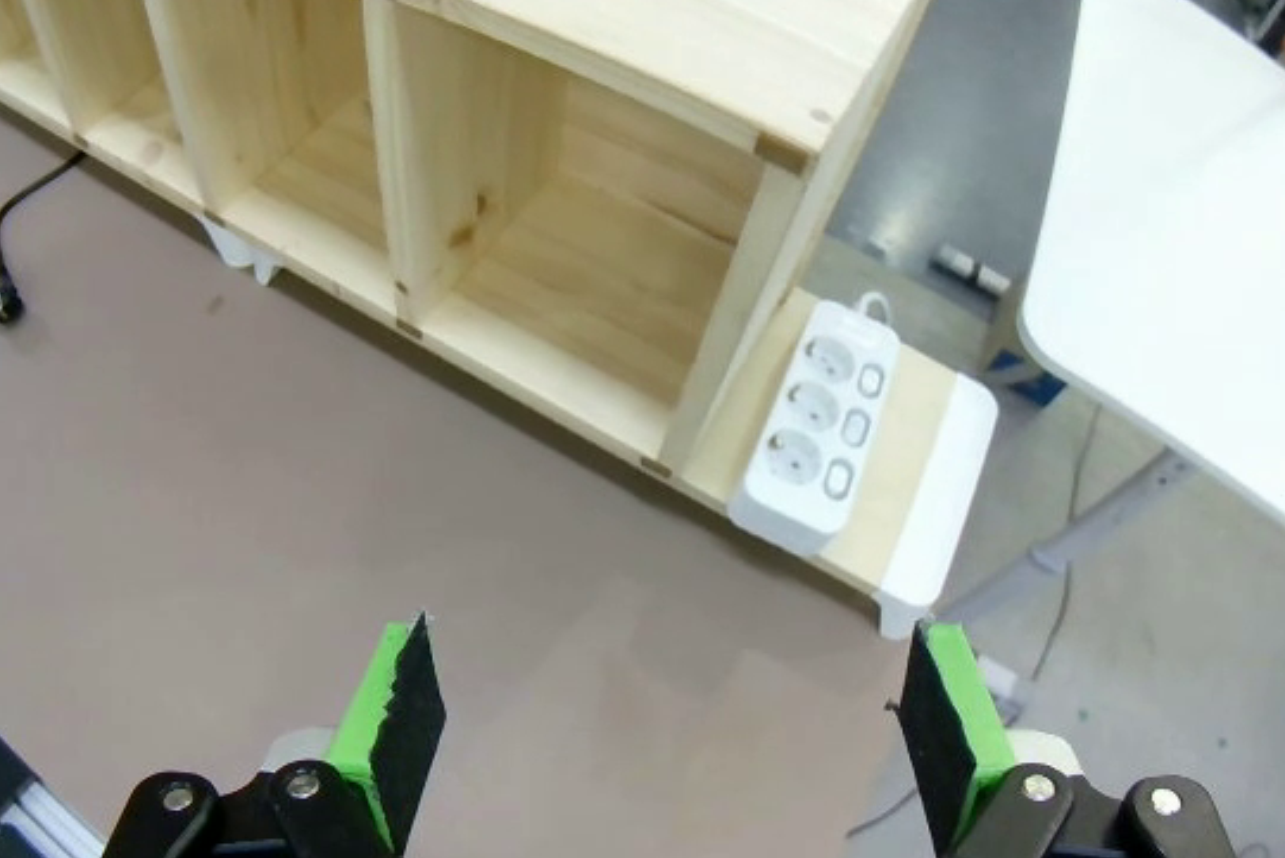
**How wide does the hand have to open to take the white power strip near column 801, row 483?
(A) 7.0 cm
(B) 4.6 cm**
A

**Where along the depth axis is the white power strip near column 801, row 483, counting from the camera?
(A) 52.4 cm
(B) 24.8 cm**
A

